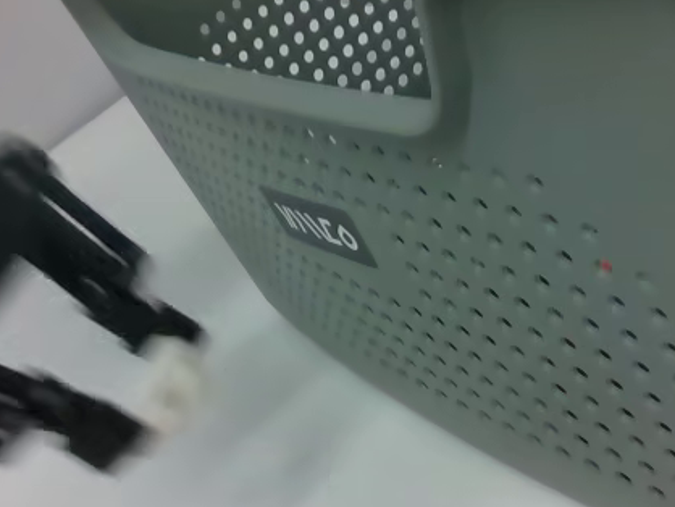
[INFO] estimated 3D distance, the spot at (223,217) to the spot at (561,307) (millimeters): 207
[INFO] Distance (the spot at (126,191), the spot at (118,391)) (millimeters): 216
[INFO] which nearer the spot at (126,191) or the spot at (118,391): spot at (118,391)
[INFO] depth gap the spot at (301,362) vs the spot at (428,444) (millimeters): 72
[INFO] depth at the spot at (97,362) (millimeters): 506
